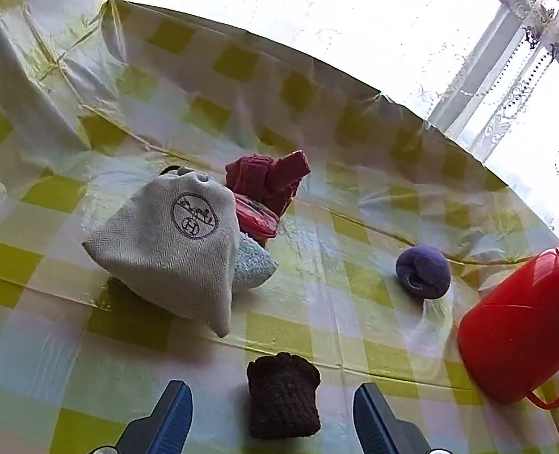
| farther one between the spot at pixel [463, 239] and the spot at pixel [442, 325] | the spot at pixel [463, 239] |
| viewer distance to the spot at pixel [90, 366] | 0.178 m |
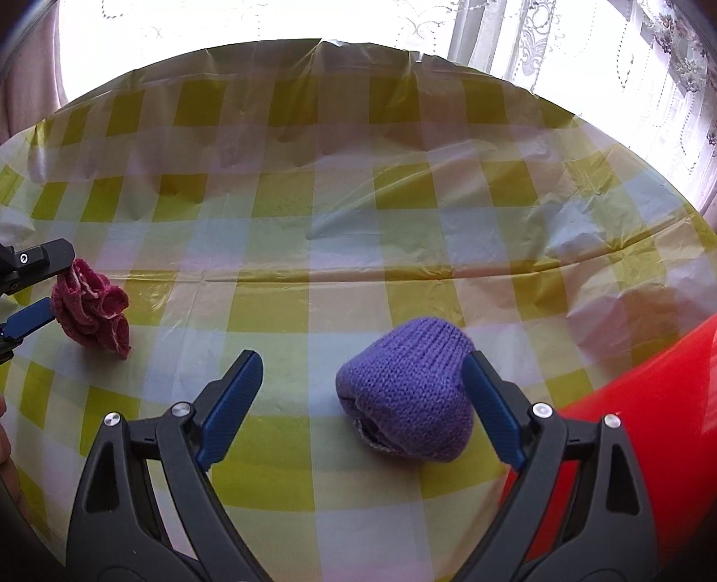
| farther one between the spot at pixel [442, 95] and the spot at pixel [397, 489] | the spot at pixel [442, 95] |
| viewer distance to the spot at pixel [405, 102] | 0.242 m |
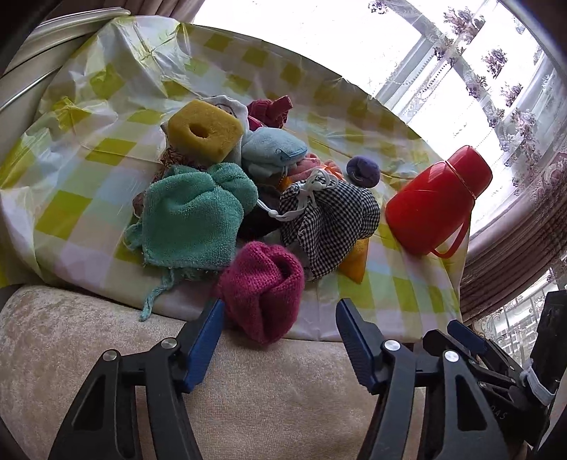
| farther one between the spot at pixel [276, 226] and the spot at pixel [443, 226] | the spot at pixel [443, 226] |
| viewer distance to the spot at pixel [462, 203] | 0.264 m |
